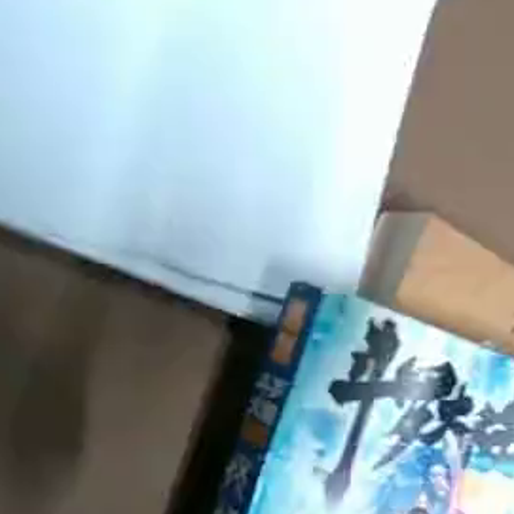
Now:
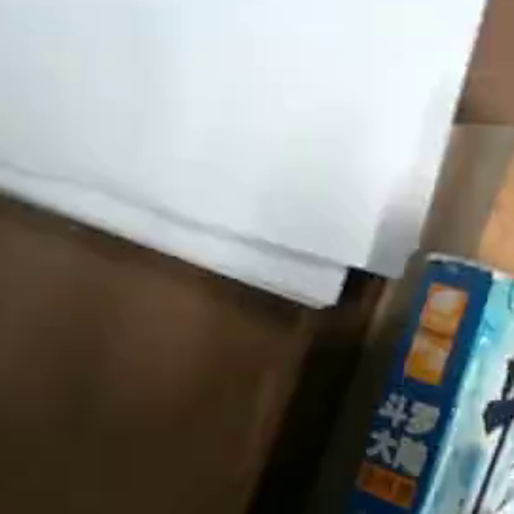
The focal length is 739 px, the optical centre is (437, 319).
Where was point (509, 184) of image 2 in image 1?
[419, 252]
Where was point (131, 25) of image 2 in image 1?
[166, 172]
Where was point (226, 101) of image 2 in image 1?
[222, 209]
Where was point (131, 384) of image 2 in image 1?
[166, 379]
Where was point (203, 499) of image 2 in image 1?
[213, 461]
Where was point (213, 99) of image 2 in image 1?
[213, 209]
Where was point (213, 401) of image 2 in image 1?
[218, 395]
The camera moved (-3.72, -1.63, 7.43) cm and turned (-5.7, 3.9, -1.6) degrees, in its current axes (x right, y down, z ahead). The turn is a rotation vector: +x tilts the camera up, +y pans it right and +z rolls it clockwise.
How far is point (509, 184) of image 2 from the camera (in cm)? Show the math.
Same point in image 1: (419, 252)
Lens distortion: small
Corrected for the turn = (419, 252) rotated by (5.7, -3.9, 1.6) degrees = (371, 175)
Disparity in x = 371 − 509 = -138 px
Pixels from centre = 371 − 437 = -66 px
Depth = (focal length × move right − pixels from centre × move ahead) ÷ disparity = (739 × (-3.72) − (-66) × 7.43) ÷ (-138) = (-2749.08 − (-490.38)) ÷ (-138) = -2258.7 ÷ (-138) = 16.4 cm
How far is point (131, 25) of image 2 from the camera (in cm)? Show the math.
Same point in image 1: (166, 172)
Lens distortion: small
Corrected for the turn = (166, 172) rotated by (5.7, -3.9, 1.6) degrees = (105, 80)
Disparity in y = 80 − 25 = 55 px
Pixels from centre = 80 − 319 = -239 px
Depth = (focal length × move down − pixels from centre × move ahead) ÷ disparity = (739 × (-1.63) − (-239) × 7.43) ÷ 55 = (-1204.57 − (-1775.77)) ÷ 55 = 571.2 ÷ 55 = 10.4 cm
